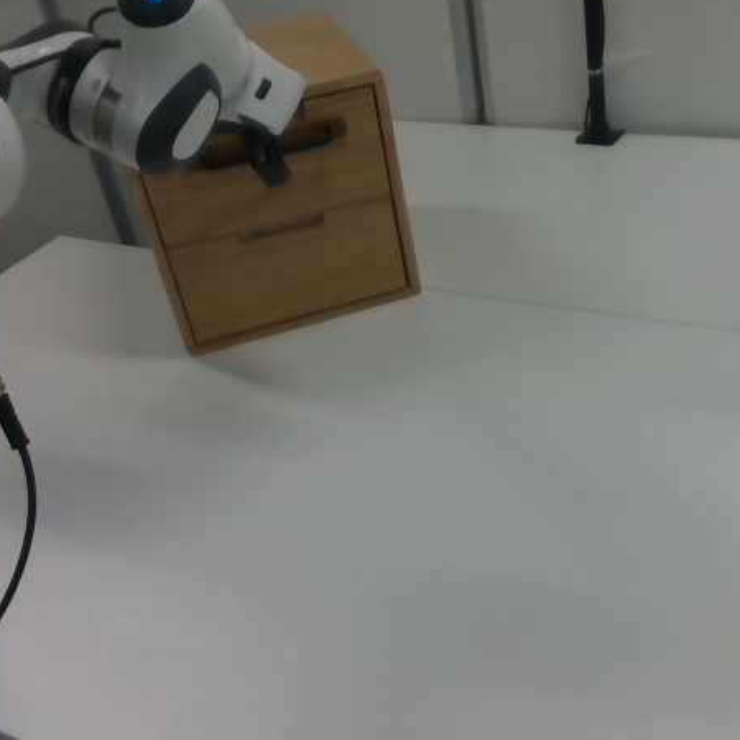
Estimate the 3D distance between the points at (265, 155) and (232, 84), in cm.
12.6
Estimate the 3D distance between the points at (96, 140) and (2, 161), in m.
0.211
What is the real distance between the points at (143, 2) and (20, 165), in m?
0.217
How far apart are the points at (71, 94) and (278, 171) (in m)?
0.274
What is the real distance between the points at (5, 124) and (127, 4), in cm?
20.4
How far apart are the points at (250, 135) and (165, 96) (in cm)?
20.8
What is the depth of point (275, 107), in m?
1.005
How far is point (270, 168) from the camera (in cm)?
112.1
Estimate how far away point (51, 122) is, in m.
0.934
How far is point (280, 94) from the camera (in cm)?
100.6
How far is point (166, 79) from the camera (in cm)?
89.1
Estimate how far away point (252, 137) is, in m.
1.109
